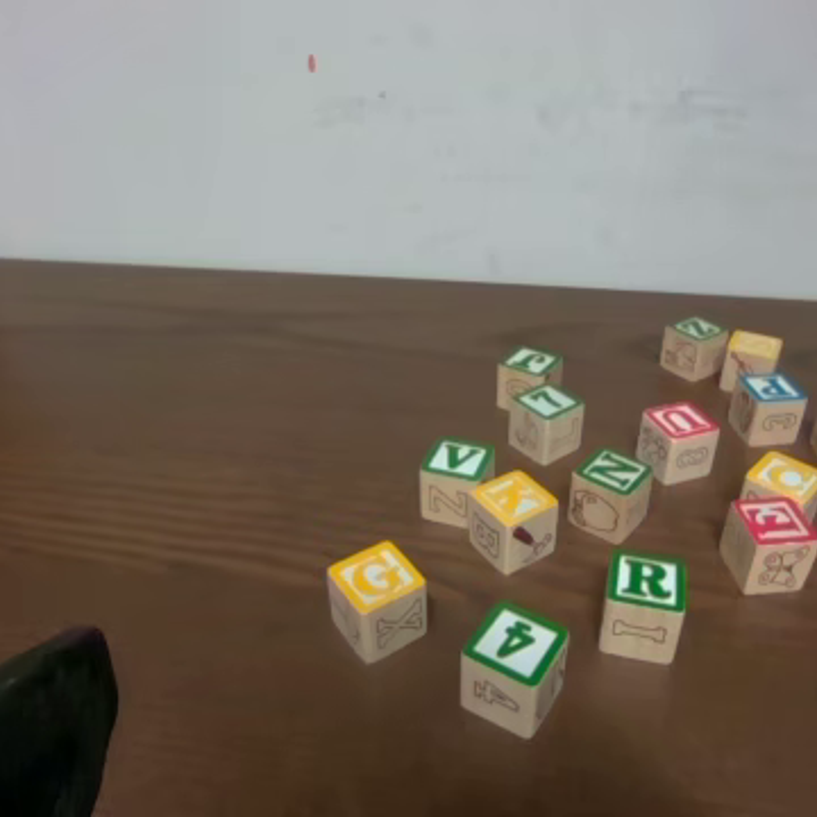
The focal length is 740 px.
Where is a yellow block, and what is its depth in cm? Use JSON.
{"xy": [375, 577], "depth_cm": 29.2}
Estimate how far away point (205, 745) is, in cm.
26.3
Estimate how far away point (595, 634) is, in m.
0.31
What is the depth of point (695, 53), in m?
0.52
